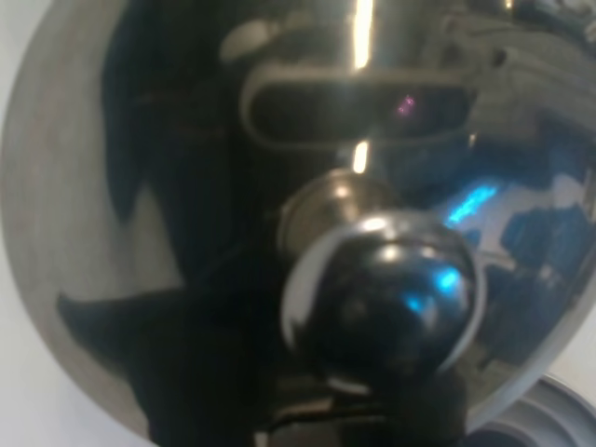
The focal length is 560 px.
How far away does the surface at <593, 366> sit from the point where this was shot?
Approximately 23.7 cm.

